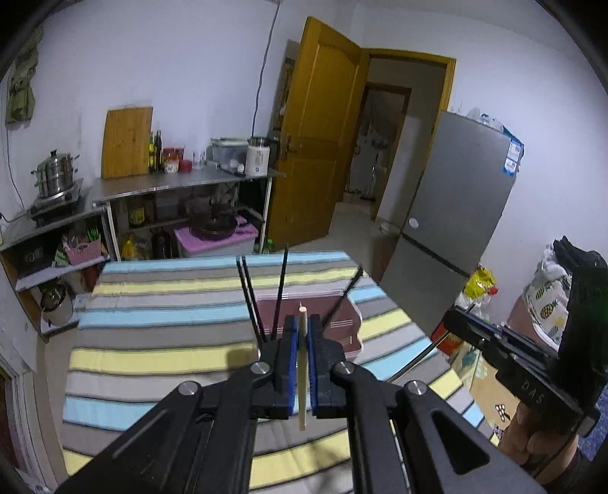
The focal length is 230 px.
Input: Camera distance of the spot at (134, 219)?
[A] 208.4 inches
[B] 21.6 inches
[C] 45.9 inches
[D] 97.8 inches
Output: C
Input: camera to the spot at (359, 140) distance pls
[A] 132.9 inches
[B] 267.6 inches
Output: A
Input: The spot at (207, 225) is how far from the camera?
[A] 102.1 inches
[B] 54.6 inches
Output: B
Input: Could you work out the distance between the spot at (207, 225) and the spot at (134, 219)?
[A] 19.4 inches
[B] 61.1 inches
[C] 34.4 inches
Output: A
